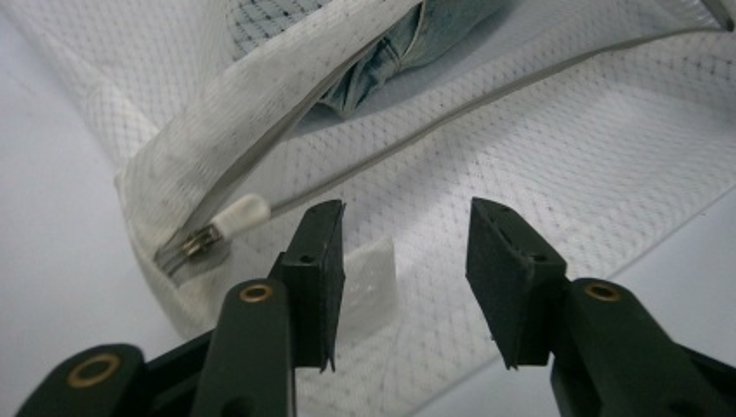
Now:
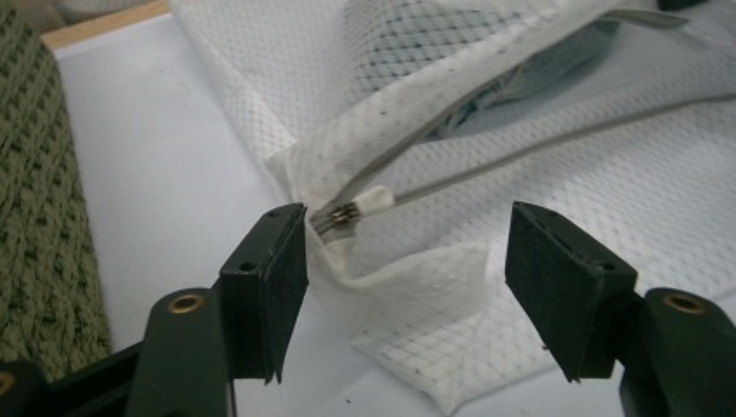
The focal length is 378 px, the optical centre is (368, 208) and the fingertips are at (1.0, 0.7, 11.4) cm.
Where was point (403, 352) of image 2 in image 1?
[314, 384]
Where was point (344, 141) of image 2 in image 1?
[181, 150]
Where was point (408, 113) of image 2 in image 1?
[264, 101]
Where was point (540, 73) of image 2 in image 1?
[442, 34]
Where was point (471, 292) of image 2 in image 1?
[382, 300]
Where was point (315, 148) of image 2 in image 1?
[146, 164]
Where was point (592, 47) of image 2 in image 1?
[494, 0]
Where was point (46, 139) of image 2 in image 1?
out of view
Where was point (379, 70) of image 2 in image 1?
[244, 49]
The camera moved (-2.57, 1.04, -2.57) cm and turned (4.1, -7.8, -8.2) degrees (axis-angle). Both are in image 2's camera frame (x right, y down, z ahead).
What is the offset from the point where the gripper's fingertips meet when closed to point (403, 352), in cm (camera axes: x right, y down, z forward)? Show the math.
Same point in image 1: (314, 384)
Lens distortion: small
With the camera's turn undone = (314, 384) rotated by (-4.1, 7.8, 8.2) degrees = (338, 409)
Disparity in x = 338 − 403 = -65 px
Pixels from centre = 338 − 368 = -30 px
Depth = (focal length × move right − pixels from centre × move ahead) / disparity = (378 × (-2.57) − (-30) × (-2.57)) / (-65) = (-971.46 − 77.1) / (-65) = -1048.56 / (-65) = 16.1 cm
Right of the camera = (x − centre x) × depth / focal length = (403 − 368) × 16.1 / 378 = 1.5 cm
Down from the camera = (y − centre y) × depth / focal length = (352 − 208) × 16.1 / 378 = 6.1 cm
From the fingertips = (right, down, depth) − fingertips = (1.5, 6.1, 16.1) − (1.0, 0.7, 11.4) = (0.5, 5.4, 4.7) cm
Between the fingers? no
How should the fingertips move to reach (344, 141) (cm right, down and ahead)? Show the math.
Same point in image 1: (181, 150)
Lens distortion: small
With the camera's turn undone = (181, 150) rotated by (-4.1, 7.8, 8.2) degrees = (250, 159)
Disparity in x = 250 − 344 = -94 px
Pixels from centre = 250 − 368 = -118 px
Depth = (focal length × move right − pixels from centre × move ahead) / disparity = (378 × (-2.57) − (-118) × (-2.57)) / (-94) = (-971.46 − 303.26) / (-94) = -1274.72 / (-94) = 13.6 cm
Right of the camera = (x − centre x) × depth / focal length = (344 − 368) × 13.6 / 378 = -0.9 cm
Down from the camera = (y − centre y) × depth / focal length = (141 − 208) × 13.6 / 378 = -2.4 cm
From the fingertips = (right, down, depth) − fingertips = (-0.9, -2.4, 13.6) − (1.0, 0.7, 11.4) = (-1.9, -3.1, 2.2) cm
Between the fingers? no
